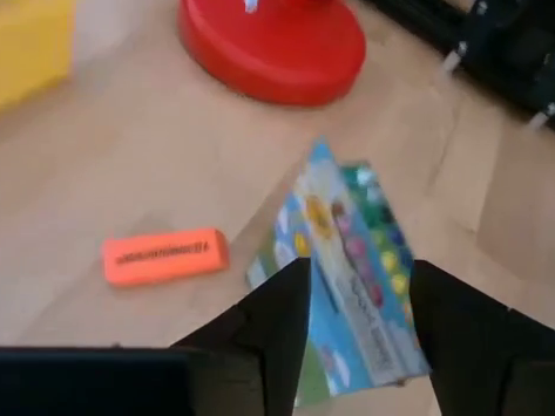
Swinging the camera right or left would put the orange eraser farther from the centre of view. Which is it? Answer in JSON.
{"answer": "right"}
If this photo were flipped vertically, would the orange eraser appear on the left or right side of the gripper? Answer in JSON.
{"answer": "left"}
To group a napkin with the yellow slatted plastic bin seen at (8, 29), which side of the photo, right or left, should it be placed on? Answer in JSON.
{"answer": "left"}
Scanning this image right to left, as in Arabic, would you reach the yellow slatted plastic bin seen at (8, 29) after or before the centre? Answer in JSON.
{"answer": "after"}
